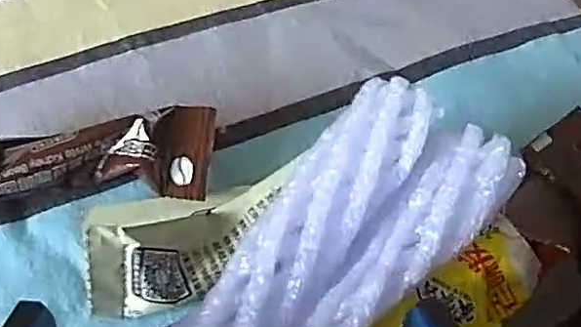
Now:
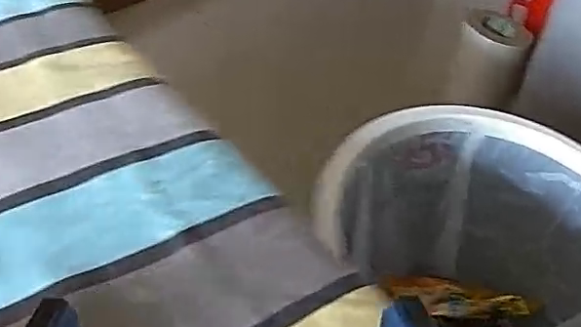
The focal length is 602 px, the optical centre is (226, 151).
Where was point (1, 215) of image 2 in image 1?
[453, 68]
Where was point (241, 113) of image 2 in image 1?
hidden
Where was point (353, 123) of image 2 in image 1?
hidden
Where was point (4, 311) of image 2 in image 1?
hidden
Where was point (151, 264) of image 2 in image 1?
out of view
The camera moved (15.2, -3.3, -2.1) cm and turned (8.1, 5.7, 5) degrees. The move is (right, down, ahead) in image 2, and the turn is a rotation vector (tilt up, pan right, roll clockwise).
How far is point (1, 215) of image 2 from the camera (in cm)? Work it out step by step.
Same point in image 1: (453, 68)
Lens distortion: too large to triangulate
Estimated depth ≈ 23.7 cm
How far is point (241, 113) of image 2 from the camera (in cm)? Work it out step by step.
Same point in image 1: hidden, so can't triangulate
Estimated depth ≈ 112.0 cm
